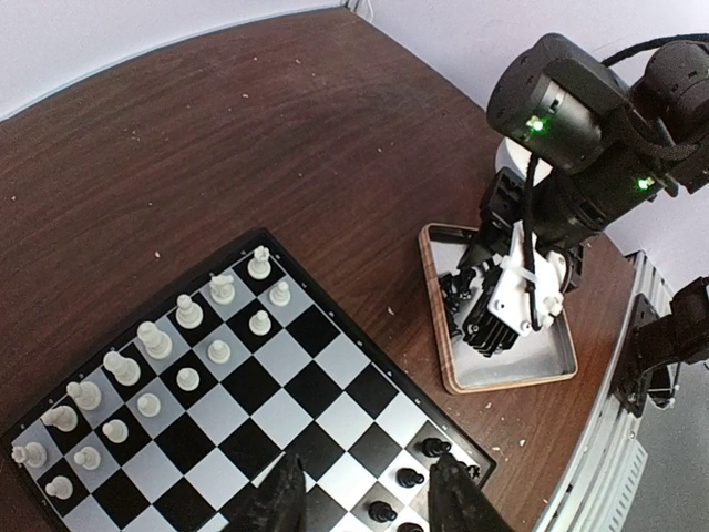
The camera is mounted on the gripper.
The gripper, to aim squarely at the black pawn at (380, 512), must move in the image down.
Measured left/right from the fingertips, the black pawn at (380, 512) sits 1 cm right.
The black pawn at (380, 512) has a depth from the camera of 23 cm.
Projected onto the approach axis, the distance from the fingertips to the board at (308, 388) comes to 14 cm.
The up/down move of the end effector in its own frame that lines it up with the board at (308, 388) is 9 cm down.
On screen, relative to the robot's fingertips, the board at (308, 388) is higher.
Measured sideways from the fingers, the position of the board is 4 cm left.
